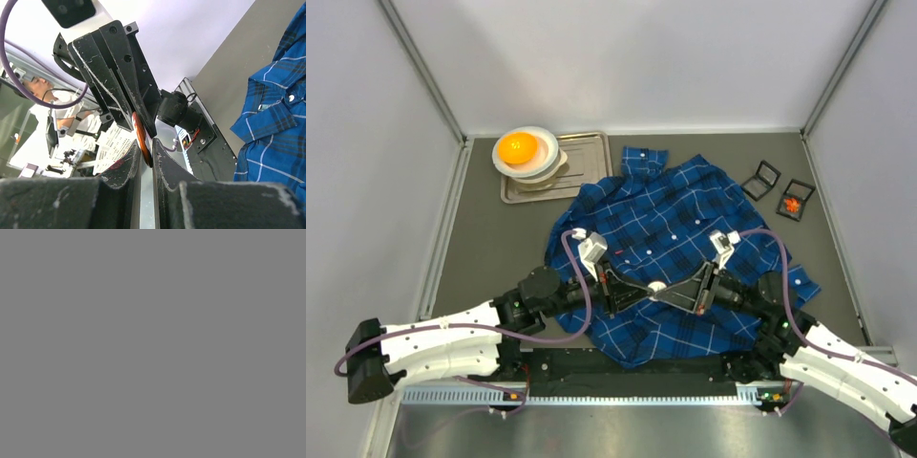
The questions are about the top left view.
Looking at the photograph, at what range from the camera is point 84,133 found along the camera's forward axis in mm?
1500

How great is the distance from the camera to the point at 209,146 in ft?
1.52

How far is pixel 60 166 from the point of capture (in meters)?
2.52

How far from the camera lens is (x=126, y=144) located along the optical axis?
942 mm

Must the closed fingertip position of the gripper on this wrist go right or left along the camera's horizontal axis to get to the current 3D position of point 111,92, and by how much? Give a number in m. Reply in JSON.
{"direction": "left", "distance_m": 0.033}

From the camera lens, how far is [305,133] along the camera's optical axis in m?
0.28

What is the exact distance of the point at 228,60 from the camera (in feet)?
1.86

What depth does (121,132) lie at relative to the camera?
918 millimetres

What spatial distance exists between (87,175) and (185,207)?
3.62m

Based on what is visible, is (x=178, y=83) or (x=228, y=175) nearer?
(x=228, y=175)

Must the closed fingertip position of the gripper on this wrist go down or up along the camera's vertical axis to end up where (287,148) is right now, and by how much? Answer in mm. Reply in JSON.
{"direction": "down", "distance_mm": 31}

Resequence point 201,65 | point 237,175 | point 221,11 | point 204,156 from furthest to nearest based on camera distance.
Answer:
point 201,65 > point 221,11 > point 204,156 > point 237,175

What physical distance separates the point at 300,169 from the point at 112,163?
2.639 feet

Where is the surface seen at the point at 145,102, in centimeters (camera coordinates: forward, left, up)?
(20.2, 0.8, 1.4)

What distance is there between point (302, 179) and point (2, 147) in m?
3.69

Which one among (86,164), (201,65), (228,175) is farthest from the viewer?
(86,164)

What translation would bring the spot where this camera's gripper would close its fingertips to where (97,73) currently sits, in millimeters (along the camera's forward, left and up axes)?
(27, 49, 61)

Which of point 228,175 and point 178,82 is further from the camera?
point 178,82

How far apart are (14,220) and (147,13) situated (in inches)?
29.14

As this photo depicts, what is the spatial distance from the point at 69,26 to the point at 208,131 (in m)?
0.40

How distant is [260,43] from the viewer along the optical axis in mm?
476

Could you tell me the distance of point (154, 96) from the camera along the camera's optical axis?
0.700ft

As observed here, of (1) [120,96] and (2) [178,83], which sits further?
(2) [178,83]

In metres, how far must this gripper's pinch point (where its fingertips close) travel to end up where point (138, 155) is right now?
0.04

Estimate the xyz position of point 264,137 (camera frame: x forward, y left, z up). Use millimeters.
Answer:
(335, -200, -40)

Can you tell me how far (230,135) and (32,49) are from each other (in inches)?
28.36

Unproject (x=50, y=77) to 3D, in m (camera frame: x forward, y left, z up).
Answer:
(0.739, 0.408, 0.152)
